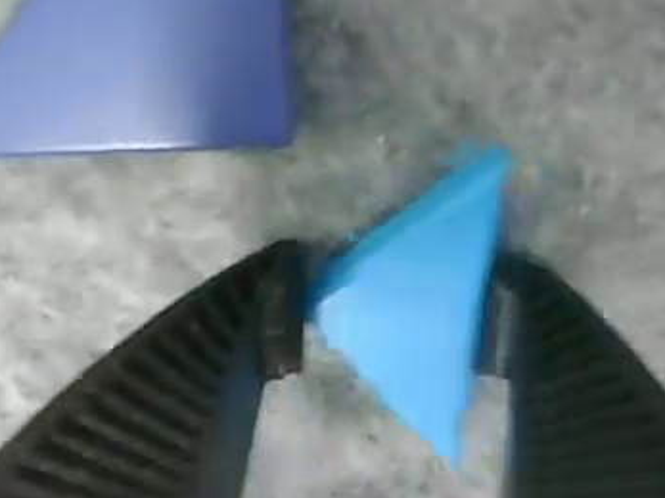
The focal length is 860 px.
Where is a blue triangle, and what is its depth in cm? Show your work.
Pixel: (403, 297)
Opposite edges: (324, 279), (484, 307)
Apparent span = sqrt((484 - 324)**2 + (307 - 279)**2) = 162 px
Real span ~ 2.2 cm
Distance = focal length * real span / apparent span = 860 * 2.2 / 162 = 11.7 cm
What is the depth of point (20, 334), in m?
0.126
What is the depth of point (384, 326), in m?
0.114
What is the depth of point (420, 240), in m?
0.110
